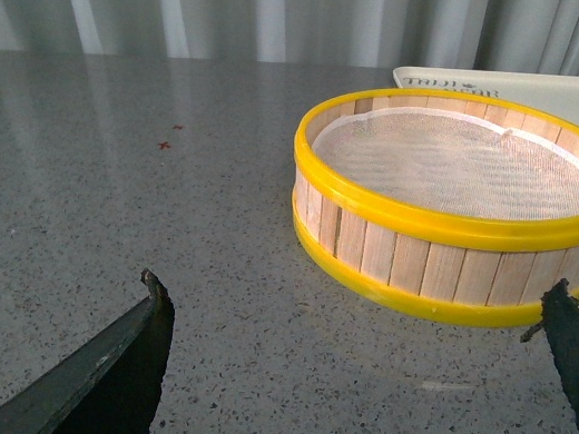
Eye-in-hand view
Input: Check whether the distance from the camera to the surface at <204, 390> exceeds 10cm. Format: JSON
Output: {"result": true}
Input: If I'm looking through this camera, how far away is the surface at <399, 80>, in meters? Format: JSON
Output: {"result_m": 0.656}
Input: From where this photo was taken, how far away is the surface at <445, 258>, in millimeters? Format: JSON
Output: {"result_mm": 221}
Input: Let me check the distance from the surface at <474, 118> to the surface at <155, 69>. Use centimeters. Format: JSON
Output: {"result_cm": 50.5}
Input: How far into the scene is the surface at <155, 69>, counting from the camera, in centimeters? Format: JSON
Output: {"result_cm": 69.5}
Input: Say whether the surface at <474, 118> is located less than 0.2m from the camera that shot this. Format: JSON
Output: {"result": false}
